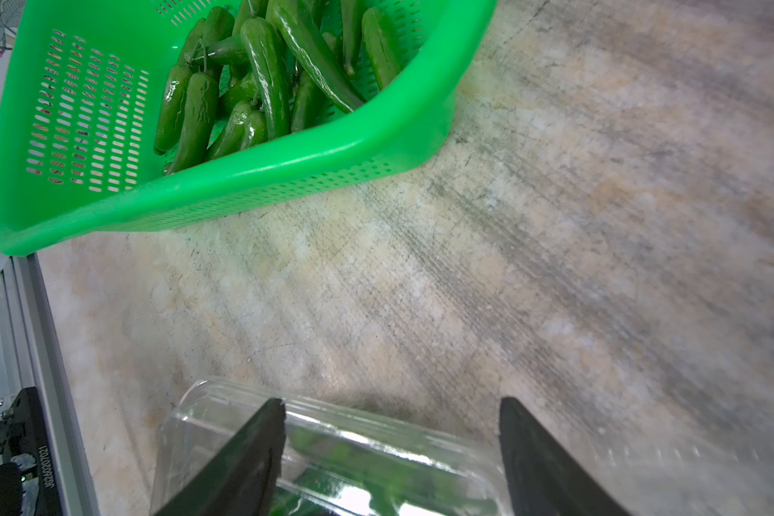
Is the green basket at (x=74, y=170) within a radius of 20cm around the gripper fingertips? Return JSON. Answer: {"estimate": false}
